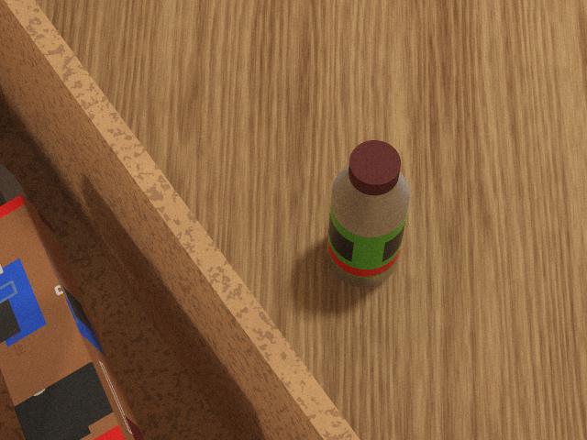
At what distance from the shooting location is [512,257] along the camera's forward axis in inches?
35.00

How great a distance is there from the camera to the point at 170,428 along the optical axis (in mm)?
829

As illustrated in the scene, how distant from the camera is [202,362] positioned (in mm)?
773

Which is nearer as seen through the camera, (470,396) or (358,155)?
(358,155)

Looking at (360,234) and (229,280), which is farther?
(360,234)

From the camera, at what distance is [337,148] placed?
92.5cm

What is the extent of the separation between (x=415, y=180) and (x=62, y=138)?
0.257 m

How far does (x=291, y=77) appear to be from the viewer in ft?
3.122

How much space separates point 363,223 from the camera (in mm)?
799

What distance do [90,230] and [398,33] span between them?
0.884 ft

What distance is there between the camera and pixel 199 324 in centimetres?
71.6

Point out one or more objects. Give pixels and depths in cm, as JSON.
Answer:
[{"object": "bottle", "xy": [368, 215], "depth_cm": 79.5}]

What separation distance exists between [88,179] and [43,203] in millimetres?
132

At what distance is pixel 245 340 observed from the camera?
63.5 cm

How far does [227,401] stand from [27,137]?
0.826ft

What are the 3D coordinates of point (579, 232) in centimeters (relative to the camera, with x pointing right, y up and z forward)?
(19.2, -0.8, 89.8)

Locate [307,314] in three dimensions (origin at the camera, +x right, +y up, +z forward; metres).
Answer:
(0.009, -0.062, 0.868)

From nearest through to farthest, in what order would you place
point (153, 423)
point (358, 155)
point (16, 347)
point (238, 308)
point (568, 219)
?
point (238, 308) < point (16, 347) < point (358, 155) < point (153, 423) < point (568, 219)
